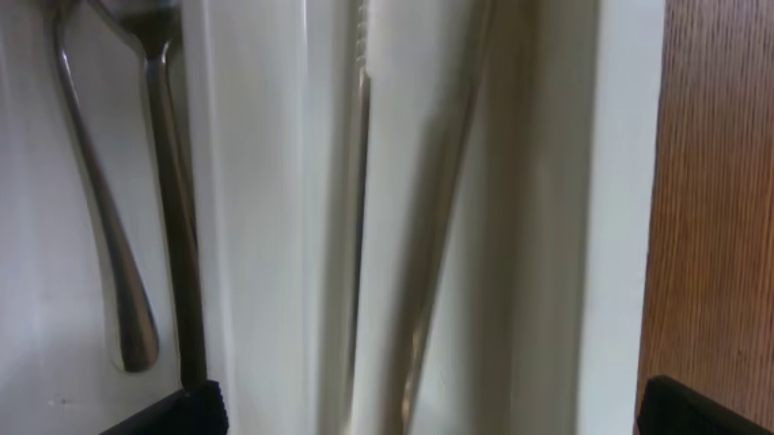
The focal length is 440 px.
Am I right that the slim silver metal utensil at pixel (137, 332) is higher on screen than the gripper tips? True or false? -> True.
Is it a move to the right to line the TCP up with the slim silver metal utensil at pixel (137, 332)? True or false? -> False.
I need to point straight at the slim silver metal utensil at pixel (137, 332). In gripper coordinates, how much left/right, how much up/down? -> The gripper should go 4.4 inches left and 1.2 inches down.
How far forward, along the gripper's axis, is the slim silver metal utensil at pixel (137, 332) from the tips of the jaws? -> I'd say 2.5 inches.
